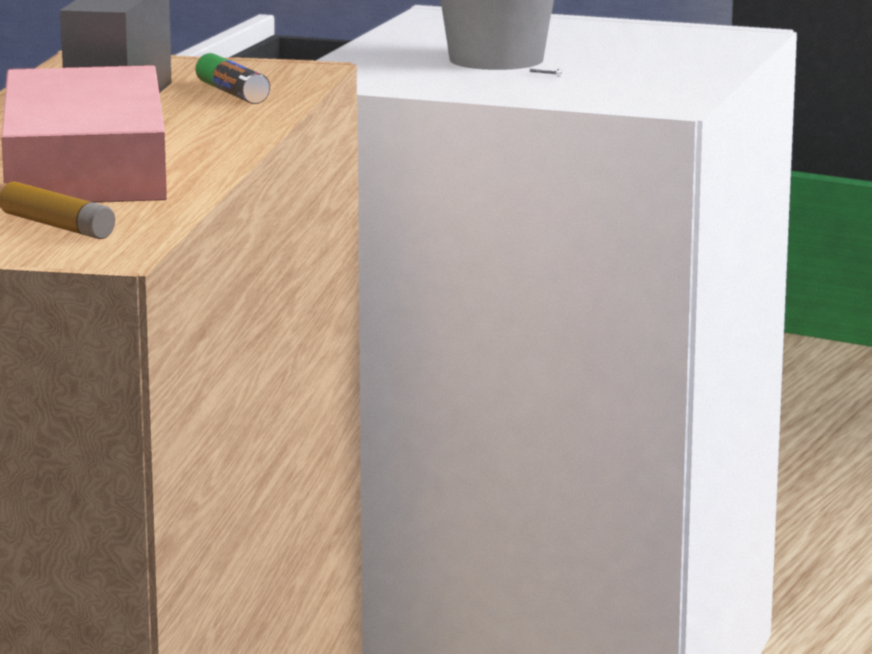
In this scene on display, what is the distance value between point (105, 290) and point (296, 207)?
301mm

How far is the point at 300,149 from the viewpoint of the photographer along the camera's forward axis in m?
1.498

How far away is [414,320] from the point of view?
1732 millimetres

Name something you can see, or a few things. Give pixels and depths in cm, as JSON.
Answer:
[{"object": "battery", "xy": [232, 78], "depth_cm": 153.7}, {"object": "bolt", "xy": [552, 72], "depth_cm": 174.9}]

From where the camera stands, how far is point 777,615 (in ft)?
6.780

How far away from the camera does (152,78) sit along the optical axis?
143.3cm

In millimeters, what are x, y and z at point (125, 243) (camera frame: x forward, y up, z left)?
(1257, 39, 147)

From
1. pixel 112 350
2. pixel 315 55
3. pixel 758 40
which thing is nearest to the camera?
pixel 112 350

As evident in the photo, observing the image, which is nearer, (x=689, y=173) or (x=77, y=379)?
(x=77, y=379)

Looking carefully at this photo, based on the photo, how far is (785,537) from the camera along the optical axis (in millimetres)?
2219

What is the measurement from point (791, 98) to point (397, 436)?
1.283ft

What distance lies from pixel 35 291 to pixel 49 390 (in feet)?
0.157

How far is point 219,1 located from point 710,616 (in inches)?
142.64

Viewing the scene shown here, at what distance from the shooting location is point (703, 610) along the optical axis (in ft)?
5.847

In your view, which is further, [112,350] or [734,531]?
[734,531]

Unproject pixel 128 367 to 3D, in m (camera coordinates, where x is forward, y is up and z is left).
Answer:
(1.218, -0.019, 0.141)

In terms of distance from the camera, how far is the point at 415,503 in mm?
1771

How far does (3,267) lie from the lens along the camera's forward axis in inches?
47.95
